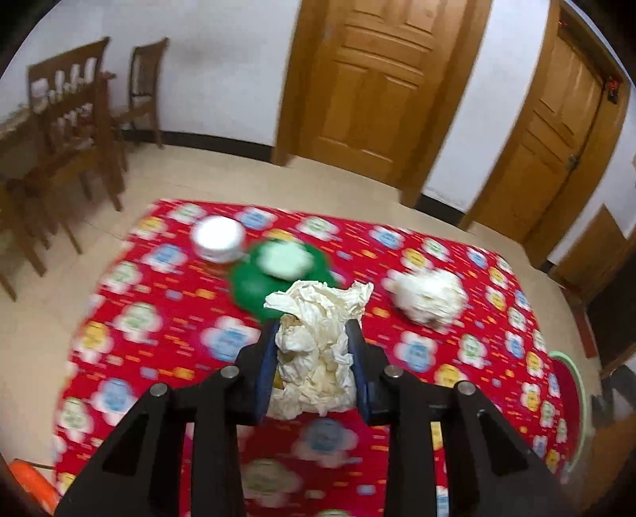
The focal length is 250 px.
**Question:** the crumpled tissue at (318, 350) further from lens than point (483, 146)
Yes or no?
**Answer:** No.

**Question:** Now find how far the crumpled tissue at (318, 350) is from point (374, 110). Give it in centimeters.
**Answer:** 160 cm.

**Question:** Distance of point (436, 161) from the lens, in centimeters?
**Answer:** 123 cm.

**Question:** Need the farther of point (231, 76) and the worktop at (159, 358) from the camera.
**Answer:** Point (231, 76).

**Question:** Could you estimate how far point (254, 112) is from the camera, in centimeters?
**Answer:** 129 cm.

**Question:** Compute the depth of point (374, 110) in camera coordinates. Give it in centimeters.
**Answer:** 129 cm.

